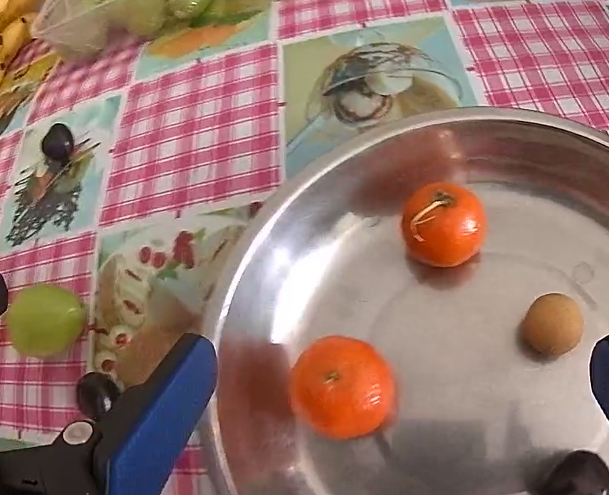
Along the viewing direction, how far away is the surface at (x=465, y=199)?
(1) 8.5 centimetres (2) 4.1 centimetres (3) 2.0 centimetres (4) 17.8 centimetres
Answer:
4
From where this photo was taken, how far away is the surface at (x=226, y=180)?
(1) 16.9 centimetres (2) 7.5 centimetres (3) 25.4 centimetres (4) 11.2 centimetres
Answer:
3
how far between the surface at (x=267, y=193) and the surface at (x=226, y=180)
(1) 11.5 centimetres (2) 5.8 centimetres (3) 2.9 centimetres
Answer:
3
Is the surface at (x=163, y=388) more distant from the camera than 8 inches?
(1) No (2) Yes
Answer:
1
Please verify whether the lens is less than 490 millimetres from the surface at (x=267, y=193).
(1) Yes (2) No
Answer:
1
